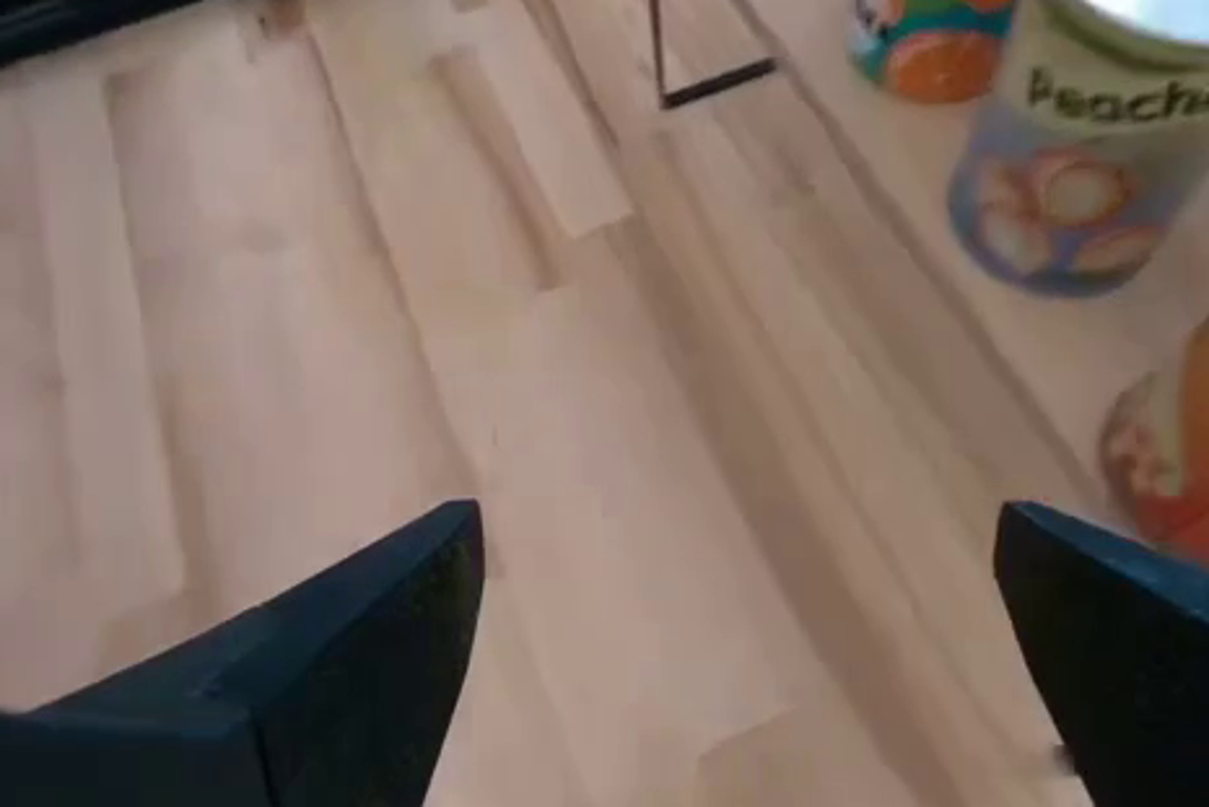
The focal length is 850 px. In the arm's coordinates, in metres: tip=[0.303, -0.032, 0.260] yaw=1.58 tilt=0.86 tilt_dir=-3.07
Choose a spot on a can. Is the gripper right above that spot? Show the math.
Can: pixel (1179, 1)
Going straight down, the gripper lands at: (750, 750)
Offset right in the picture ≈ 0.098 m
Offset up in the picture ≈ 0.129 m
Picture right, in the arm's axes = (cos(yaw), sin(yaw)) = (cos(1.58), sin(1.58)) = (-0.009, 1.000)
Picture up, in the arm's axes = (-sin(yaw), cos(yaw)) = (-1.000, -0.009)
Move = offset right × picture right + offset up × picture up = 0.098 × (-0.009, 1.000) + 0.129 × (-1.000, -0.009) = (-0.130, 0.097) m
Target = tip + move = (0.303, -0.032) + (-0.130, 0.097) = (0.173, 0.065) m
Distance to move = √((-0.130)² + 0.097²) = 0.162 m
Lined up (within 0.02 m)? 0.162 ≥ 0.02, so no
